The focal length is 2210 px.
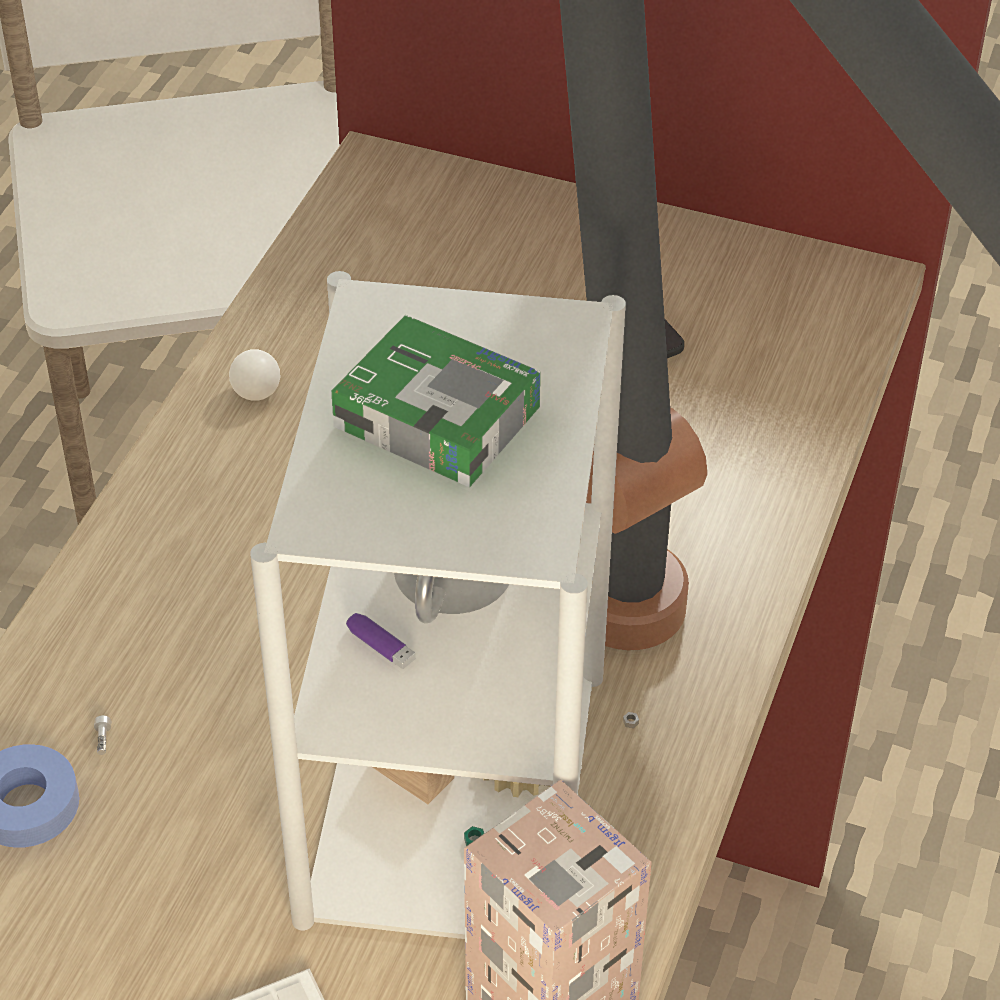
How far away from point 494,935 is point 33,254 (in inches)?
59.88

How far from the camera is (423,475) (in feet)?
3.92

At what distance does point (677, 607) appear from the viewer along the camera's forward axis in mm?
1548

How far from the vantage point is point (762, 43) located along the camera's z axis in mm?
1761

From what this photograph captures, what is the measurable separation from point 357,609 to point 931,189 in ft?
2.30

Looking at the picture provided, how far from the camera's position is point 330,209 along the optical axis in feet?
6.24

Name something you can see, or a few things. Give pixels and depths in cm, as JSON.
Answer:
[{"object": "box", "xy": [436, 400], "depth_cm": 119.5}, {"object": "bolt", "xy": [102, 730], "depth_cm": 150.0}]

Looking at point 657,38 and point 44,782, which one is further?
point 657,38

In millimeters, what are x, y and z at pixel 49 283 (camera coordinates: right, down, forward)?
(-515, -247, 2531)

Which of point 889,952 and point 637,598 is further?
point 889,952

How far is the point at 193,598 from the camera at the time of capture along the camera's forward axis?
62.74 inches

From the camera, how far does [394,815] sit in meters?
1.46

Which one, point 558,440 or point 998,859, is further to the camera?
point 998,859

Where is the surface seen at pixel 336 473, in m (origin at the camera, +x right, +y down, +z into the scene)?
(-0.088, -0.014, 1.197)

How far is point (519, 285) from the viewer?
1.83 metres

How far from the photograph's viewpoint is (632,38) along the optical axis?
1.27 metres

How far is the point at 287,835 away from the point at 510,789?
19.7 centimetres

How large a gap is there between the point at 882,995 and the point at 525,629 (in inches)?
48.69
